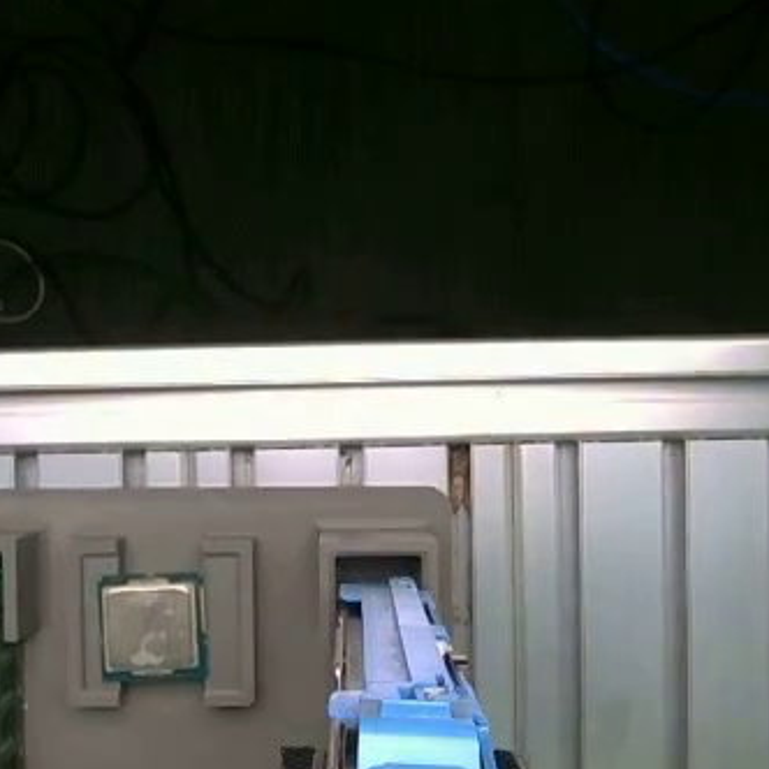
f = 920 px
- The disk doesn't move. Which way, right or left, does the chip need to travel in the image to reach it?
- Right.
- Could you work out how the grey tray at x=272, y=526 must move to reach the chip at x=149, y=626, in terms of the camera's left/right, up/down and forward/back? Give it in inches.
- 1.6 in left, 1.3 in down, 0.5 in back.
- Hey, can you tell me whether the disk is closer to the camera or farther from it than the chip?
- Closer.
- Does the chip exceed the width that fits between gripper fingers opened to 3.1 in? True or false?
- False.
